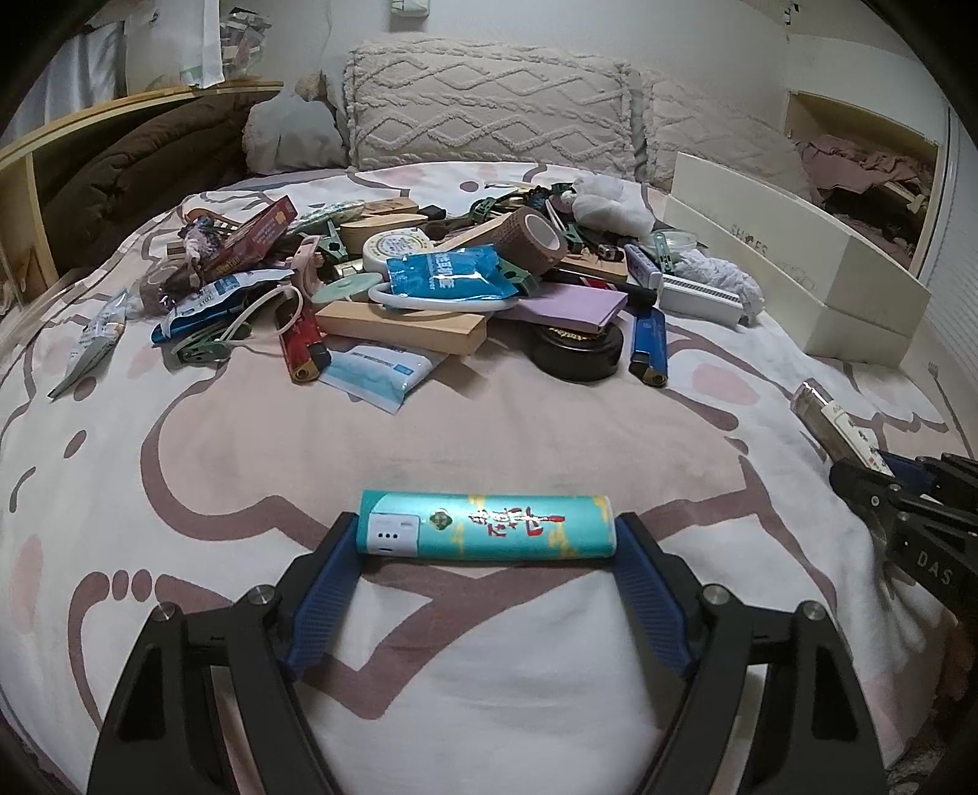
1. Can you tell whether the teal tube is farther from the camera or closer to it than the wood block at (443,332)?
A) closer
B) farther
A
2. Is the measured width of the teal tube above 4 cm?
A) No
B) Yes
A
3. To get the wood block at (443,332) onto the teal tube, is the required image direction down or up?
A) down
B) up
A
